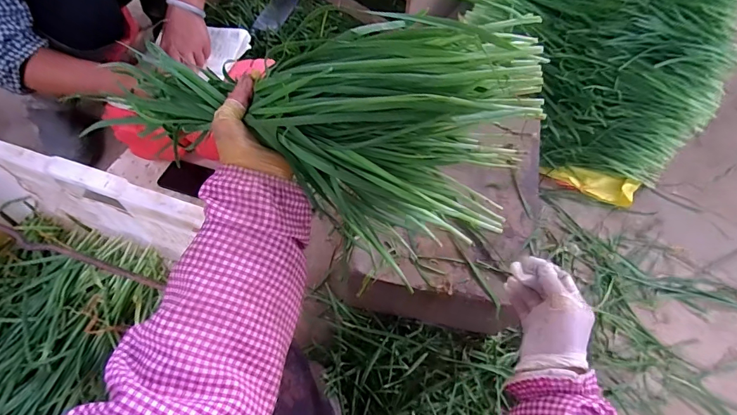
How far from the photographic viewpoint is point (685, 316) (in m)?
0.806

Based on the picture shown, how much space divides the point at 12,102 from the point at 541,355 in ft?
4.372

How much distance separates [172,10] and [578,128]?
2.999 ft

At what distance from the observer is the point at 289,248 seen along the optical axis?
36.1 cm

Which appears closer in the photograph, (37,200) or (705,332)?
(37,200)

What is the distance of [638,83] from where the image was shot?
88.3 cm

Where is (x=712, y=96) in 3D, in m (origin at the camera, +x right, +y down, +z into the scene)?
(0.778, -0.251, 0.895)

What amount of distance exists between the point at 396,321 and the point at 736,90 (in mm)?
1190

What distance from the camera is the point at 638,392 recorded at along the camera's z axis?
29.04 inches

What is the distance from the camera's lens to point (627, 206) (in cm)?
92.1

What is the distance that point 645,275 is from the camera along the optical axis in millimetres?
845

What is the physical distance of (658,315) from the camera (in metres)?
0.800

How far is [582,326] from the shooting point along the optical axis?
0.395 m

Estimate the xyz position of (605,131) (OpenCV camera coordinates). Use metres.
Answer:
(0.543, -0.174, 0.908)

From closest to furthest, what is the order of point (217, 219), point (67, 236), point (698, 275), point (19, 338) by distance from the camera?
point (217, 219) < point (19, 338) < point (67, 236) < point (698, 275)

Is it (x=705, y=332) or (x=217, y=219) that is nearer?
(x=217, y=219)

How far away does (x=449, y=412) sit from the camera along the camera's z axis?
69.0 cm

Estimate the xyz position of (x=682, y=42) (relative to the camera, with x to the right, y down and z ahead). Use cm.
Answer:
(72.0, -37.9, 91.1)

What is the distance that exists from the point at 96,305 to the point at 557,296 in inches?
24.31

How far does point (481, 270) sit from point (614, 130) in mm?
566

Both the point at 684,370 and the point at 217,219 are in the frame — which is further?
the point at 684,370

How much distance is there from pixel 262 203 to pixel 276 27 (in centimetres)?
95.1

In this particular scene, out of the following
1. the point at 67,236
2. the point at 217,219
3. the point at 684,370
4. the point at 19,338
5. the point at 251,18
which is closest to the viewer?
the point at 217,219
